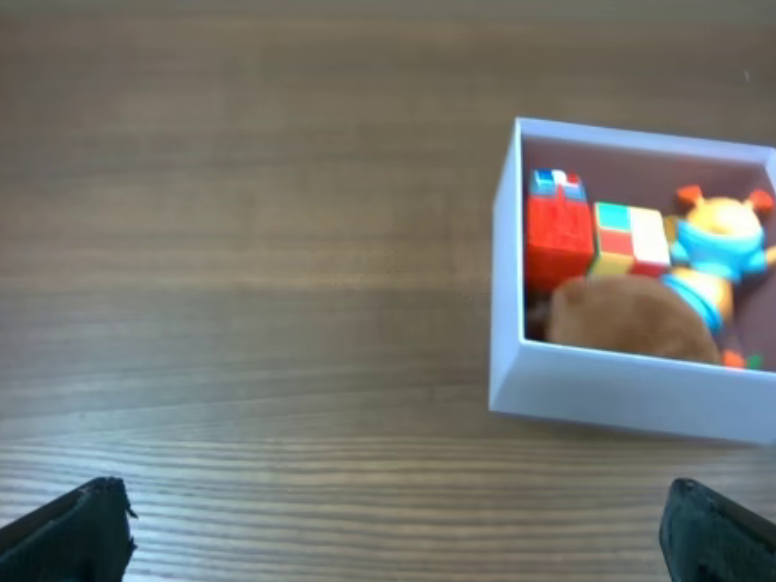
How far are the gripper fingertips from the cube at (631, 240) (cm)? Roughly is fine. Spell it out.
thirty-five centimetres

